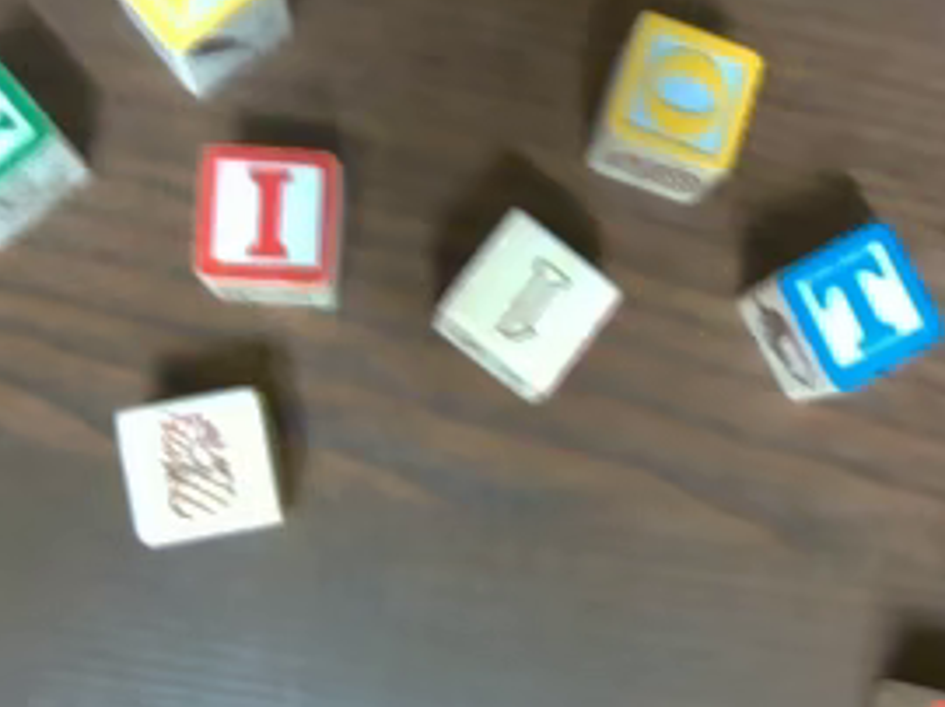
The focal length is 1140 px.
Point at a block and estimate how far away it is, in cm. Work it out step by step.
Position in the image: (526, 309)
Endpoints: (481, 366), (571, 250)
Span in the image = sqrt((571 - 481)^2 + (366 - 250)^2) = 147 px
Real span ≈ 3.3 cm
Distance = focal length * real span / span in the image = 1140 * 3.3 / 147 = 25.6 cm
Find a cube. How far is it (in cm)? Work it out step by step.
Position in the image: (691, 75)
Endpoints: (612, 89), (744, 133)
Span in the image = sqrt((744 - 612)^2 + (133 - 89)^2) = 139 px
Real span ≈ 3.2 cm
Distance = focal length * real span / span in the image = 1140 * 3.2 / 139 = 26.2 cm
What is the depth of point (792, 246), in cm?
29.0
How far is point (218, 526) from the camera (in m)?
0.25
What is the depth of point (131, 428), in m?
0.25
